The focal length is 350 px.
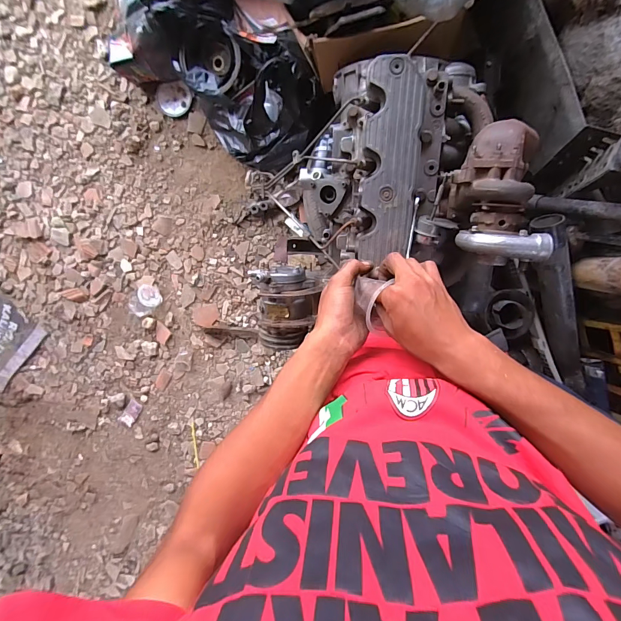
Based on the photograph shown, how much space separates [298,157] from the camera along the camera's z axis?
0.732 meters

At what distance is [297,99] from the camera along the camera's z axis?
1057 mm

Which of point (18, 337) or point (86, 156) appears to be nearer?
point (86, 156)

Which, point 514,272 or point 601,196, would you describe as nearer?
point 601,196

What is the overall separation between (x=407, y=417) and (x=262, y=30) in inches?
48.93

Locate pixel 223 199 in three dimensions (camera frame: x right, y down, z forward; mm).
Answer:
(-335, -434, 1346)

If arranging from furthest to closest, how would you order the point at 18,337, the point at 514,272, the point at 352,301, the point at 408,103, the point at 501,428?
the point at 18,337 > the point at 514,272 > the point at 408,103 > the point at 352,301 > the point at 501,428

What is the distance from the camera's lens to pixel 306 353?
0.388 m

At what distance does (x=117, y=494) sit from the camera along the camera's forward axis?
1633 millimetres

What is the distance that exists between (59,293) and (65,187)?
435 millimetres

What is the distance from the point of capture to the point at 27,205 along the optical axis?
142.7cm

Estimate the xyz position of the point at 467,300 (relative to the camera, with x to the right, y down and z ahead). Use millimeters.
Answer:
(458, -31, 994)

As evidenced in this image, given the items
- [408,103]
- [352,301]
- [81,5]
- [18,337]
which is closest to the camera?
[352,301]

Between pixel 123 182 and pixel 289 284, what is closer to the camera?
pixel 289 284

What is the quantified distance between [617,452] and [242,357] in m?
1.274

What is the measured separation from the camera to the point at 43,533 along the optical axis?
168.4 cm

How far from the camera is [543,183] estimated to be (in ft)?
3.205

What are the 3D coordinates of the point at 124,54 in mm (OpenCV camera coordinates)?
(-615, -854, 1141)

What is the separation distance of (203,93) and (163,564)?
126.0cm

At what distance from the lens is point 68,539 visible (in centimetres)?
169.8

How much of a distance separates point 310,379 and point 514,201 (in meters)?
0.480

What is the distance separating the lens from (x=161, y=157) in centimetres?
134.5

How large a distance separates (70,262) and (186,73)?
888 mm
